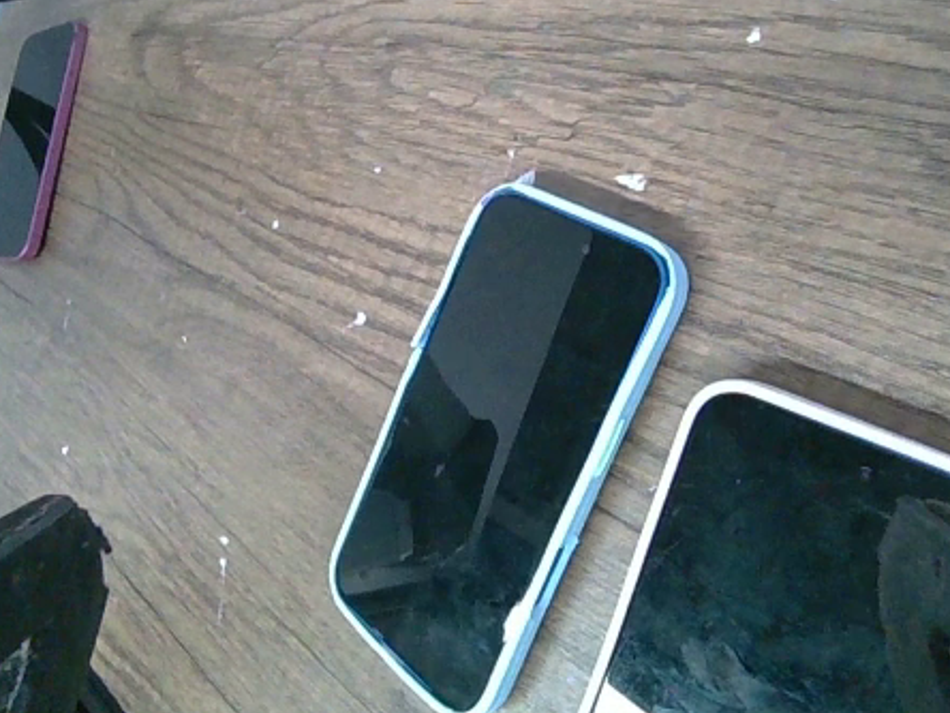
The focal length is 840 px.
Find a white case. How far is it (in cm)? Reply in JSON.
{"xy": [521, 624], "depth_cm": 23.1}
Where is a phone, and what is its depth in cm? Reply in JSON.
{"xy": [559, 302], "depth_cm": 24.3}
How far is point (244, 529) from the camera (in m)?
0.326
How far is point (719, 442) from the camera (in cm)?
20.8
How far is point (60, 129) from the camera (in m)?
0.484
